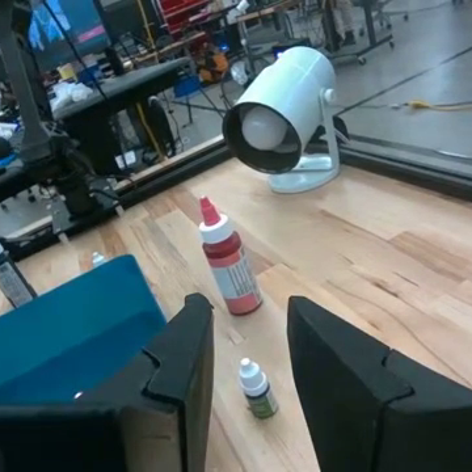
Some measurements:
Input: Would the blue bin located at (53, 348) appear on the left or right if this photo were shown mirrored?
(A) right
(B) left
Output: A
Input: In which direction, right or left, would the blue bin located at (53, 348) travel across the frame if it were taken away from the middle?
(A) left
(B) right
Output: A
